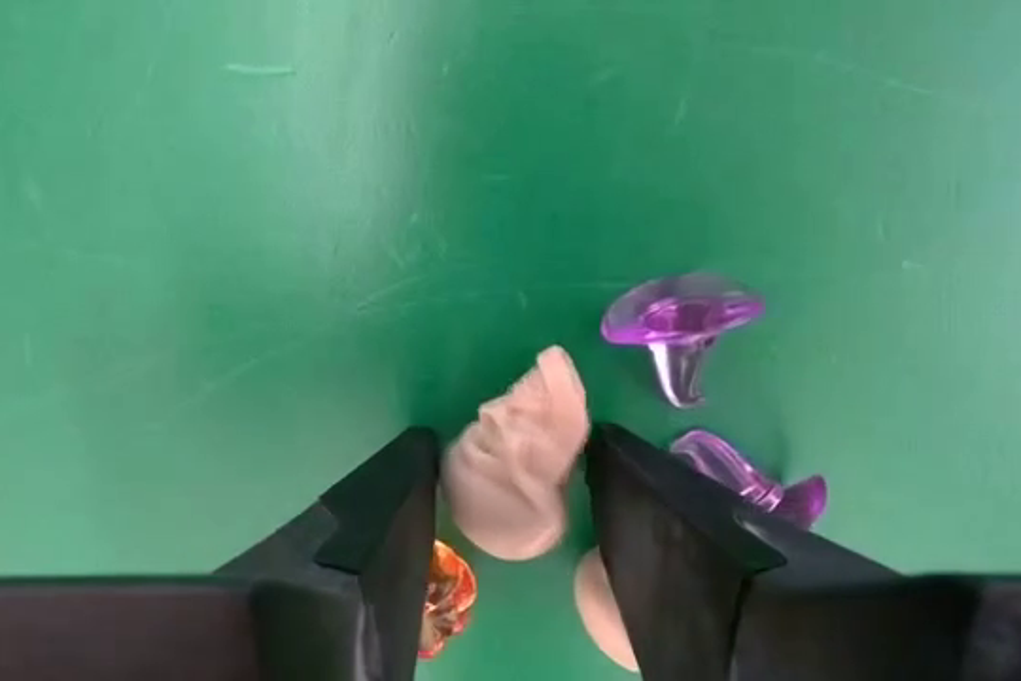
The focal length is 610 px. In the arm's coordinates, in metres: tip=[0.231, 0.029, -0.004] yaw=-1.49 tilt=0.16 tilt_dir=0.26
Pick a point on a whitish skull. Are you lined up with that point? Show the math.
Whitish skull: at (509, 470)
Where the gripper would land: (510, 452)
Error right in the image ≈ -0.001 m
Error up in the image ≈ 0.003 m
Image right, in the arm's axes = (cos(yaw), sin(yaw)) = (cos(-1.49), sin(-1.49)) = (0.081, -0.997)
Image up, in the arm's axes = (-sin(yaw), cos(yaw)) = (0.997, 0.081)
Move = error right × image right + error up × image up = -0.001 × (0.081, -0.997) + 0.003 × (0.997, 0.081) = (0.003, 0.001) m
Goal = tip + move = (0.231, 0.029) + (0.003, 0.001) = (0.234, 0.030) m
Length of the move = √(0.003² + 0.001²) = 0.003 m
Lined up (within 0.02 m)? 0.003 < 0.02, so yes
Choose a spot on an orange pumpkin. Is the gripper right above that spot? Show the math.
Orange pumpkin: at (445, 581)
Where the gripper would land: (510, 452)
Error right in the image ≈ -0.012 m
Error up in the image ≈ -0.020 m
Image right, in the arm's axes = (cos(yaw), sin(yaw)) = (cos(-1.49), sin(-1.49)) = (0.081, -0.997)
Image up, in the arm's axes = (-sin(yaw), cos(yaw)) = (0.997, 0.081)
Move = error right × image right + error up × image up = -0.012 × (0.081, -0.997) + (-0.020) × (0.997, 0.081) = (-0.021, 0.010) m
Goal = tip + move = (0.231, 0.029) + (-0.021, 0.010) = (0.210, 0.039) m
Length of the move = √((-0.021)² + 0.010²) = 0.023 m
Lined up (within 0.02 m)? 0.023 ≥ 0.02, so no
